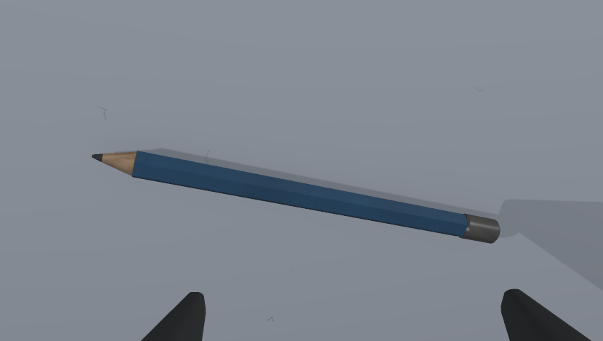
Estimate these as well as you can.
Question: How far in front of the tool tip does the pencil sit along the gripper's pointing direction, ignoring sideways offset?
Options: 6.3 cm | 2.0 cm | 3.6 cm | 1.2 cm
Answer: 6.3 cm

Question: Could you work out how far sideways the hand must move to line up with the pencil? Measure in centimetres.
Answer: Left: 1.2 cm.

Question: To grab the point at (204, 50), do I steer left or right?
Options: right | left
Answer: left

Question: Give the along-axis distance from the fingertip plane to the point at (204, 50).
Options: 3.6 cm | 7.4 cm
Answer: 7.4 cm

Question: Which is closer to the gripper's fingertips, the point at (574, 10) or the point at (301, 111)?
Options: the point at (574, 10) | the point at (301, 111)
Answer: the point at (301, 111)

